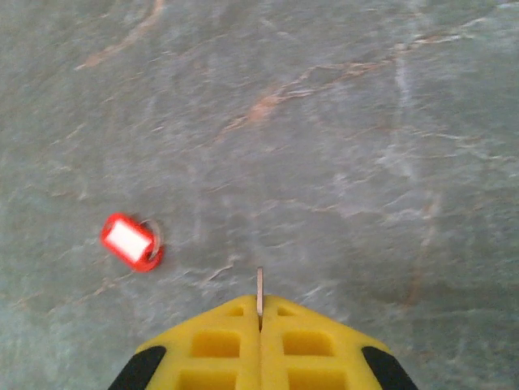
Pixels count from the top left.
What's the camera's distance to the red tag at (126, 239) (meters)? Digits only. 0.186
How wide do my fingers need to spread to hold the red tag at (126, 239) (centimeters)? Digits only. 2.4
